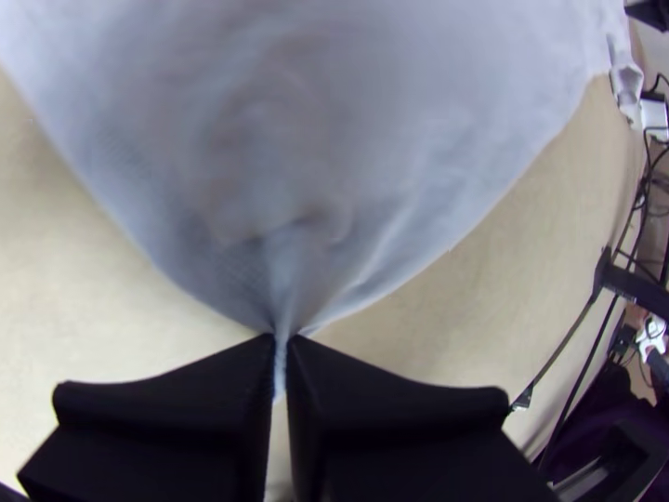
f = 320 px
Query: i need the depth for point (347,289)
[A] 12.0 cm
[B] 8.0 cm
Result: A
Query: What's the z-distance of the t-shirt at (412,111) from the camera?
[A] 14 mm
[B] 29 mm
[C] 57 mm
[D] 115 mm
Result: D
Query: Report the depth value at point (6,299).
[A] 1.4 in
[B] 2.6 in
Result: B
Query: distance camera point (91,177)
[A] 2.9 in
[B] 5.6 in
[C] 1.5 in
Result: A
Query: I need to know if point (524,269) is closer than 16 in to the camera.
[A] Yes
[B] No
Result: A
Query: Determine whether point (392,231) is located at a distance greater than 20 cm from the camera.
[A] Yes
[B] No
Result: B
